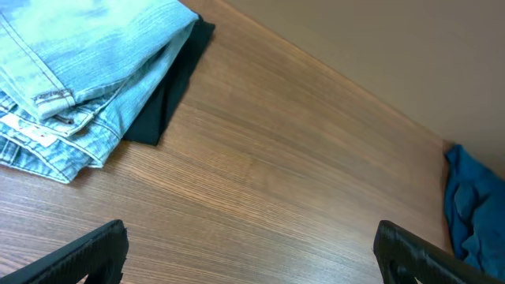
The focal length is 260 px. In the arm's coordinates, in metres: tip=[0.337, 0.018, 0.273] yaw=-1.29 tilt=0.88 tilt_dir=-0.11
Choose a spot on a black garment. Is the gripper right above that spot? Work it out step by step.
Black garment: pixel (150, 125)
Going straight down, the gripper lands at: (162, 231)
Gap right in the picture: about -0.035 m
Gap up in the picture: about 0.138 m
Picture right, in the arm's axes = (cos(yaw), sin(yaw)) = (cos(-1.29), sin(-1.29)) = (0.277, -0.961)
Picture up, in the arm's axes = (-sin(yaw), cos(yaw)) = (0.961, 0.277)
Move = gap right * picture right + gap up * picture up = -0.035 * (0.277, -0.961) + 0.138 * (0.961, 0.277) = (0.123, 0.072) m
New position = tip + move = (0.337, 0.018) + (0.123, 0.072) = (0.460, 0.090) m
Length of the move = sqrt(0.123^2 + 0.072^2) = 0.143 m
Lined up (within 0.02 m)? 0.143 >= 0.02, so no
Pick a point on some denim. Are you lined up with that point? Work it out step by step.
Denim: pixel (90, 50)
Going straight down, the gripper lands at: (162, 231)
Gap right in the picture: about -0.114 m
Gap up in the picture: about 0.203 m
Picture right, in the arm's axes = (cos(yaw), sin(yaw)) = (cos(-1.29), sin(-1.29)) = (0.277, -0.961)
Picture up, in the arm's axes = (-sin(yaw), cos(yaw)) = (0.961, 0.277)
Move = gap right * picture right + gap up * picture up = -0.114 * (0.277, -0.961) + 0.203 * (0.961, 0.277) = (0.164, 0.166) m
New position = tip + move = (0.337, 0.018) + (0.164, 0.166) = (0.501, 0.184) m
Length of the move = sqrt(0.164^2 + 0.166^2) = 0.233 m
Lined up (within 0.02 m)? 0.233 >= 0.02, so no
